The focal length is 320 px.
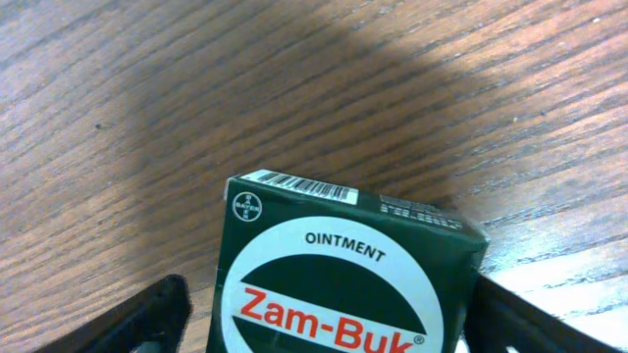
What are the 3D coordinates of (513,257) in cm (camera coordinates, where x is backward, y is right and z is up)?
(-9.3, 5.8, -2.4)

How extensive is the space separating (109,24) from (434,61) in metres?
0.11

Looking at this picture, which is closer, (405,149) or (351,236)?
(351,236)

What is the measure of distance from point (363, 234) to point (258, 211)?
0.96 inches

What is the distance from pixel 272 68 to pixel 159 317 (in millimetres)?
76

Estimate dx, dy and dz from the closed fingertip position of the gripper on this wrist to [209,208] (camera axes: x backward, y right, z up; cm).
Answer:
(-1.4, -3.6, 2.3)

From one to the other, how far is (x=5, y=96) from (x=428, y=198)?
0.16 metres

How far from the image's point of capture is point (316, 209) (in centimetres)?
7.2

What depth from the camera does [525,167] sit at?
90 mm

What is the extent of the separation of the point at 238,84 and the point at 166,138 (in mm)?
32

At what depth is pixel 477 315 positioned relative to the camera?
83 millimetres

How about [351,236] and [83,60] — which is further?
[83,60]

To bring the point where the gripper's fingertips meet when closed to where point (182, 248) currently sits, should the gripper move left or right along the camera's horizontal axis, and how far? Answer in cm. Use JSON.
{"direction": "left", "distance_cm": 4.7}

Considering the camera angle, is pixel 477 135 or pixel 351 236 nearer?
pixel 351 236

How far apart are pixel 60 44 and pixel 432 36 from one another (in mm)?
126

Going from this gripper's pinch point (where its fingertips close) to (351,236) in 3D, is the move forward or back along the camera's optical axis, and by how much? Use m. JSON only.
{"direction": "back", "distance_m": 0.025}

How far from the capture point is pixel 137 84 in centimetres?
10.9

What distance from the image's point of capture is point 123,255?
119 millimetres

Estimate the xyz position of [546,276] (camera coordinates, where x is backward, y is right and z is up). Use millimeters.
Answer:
(-92, 67, -29)

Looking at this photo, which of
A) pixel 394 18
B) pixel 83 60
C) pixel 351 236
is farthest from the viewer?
pixel 83 60

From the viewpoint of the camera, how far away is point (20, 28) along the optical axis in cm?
11.4

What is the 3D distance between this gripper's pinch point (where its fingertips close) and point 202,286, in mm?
45

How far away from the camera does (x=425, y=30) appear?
90mm

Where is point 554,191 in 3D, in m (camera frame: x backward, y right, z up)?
(-0.089, 0.067, -0.004)

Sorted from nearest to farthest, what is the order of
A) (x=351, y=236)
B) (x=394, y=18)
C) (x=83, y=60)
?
(x=351, y=236) < (x=394, y=18) < (x=83, y=60)

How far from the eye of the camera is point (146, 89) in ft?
0.35

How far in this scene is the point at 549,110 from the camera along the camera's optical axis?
87 mm
